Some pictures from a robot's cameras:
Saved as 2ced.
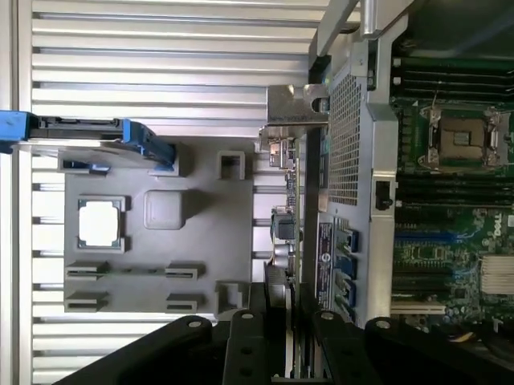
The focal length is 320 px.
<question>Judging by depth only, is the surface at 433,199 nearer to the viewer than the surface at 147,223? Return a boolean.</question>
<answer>False</answer>
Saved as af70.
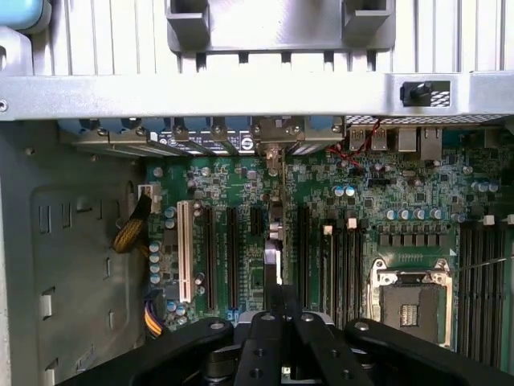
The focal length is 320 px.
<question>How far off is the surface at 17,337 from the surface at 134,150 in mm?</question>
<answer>117</answer>
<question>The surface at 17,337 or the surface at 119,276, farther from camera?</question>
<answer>surface at 119,276</answer>
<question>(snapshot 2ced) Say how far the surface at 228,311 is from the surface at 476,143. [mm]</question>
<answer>344</answer>
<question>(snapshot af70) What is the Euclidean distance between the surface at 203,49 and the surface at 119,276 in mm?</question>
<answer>207</answer>
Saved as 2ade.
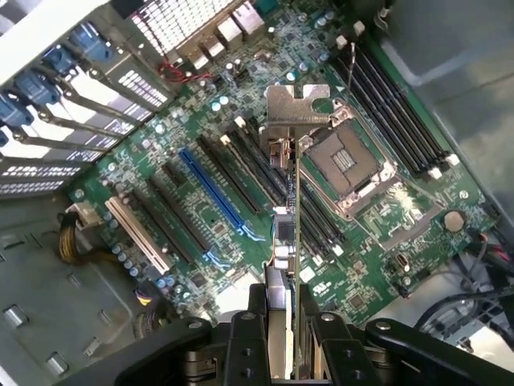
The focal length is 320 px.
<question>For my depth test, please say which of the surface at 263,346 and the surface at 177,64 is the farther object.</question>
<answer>surface at 177,64</answer>
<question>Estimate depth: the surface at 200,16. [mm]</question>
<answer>242</answer>
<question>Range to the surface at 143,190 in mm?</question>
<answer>304</answer>
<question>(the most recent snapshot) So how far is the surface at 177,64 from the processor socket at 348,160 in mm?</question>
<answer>176</answer>
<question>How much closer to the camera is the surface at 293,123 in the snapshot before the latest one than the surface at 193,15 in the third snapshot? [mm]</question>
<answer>72</answer>
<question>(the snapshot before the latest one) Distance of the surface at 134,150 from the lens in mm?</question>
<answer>205</answer>
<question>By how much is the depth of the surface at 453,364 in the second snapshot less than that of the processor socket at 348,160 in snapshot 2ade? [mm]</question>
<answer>220</answer>
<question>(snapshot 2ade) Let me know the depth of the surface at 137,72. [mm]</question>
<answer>210</answer>
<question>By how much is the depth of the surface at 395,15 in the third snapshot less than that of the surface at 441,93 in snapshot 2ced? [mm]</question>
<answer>105</answer>
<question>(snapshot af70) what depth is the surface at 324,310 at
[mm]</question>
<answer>276</answer>
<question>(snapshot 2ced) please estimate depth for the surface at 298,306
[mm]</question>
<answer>128</answer>
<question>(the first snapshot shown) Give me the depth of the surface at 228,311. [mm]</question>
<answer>356</answer>
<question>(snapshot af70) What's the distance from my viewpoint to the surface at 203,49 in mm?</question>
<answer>286</answer>
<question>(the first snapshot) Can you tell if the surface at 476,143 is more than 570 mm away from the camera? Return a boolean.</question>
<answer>False</answer>
